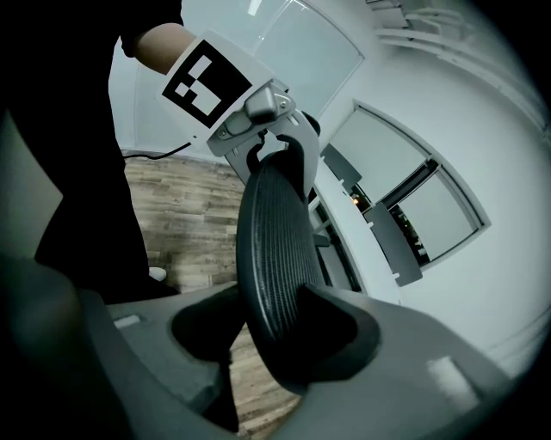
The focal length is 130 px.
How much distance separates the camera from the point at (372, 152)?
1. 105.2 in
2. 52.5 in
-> 2. 52.5 in
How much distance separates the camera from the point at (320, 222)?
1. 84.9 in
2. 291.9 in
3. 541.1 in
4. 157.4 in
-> 1. 84.9 in
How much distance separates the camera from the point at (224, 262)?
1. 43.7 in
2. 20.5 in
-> 1. 43.7 in
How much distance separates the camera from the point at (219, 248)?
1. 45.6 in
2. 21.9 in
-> 1. 45.6 in
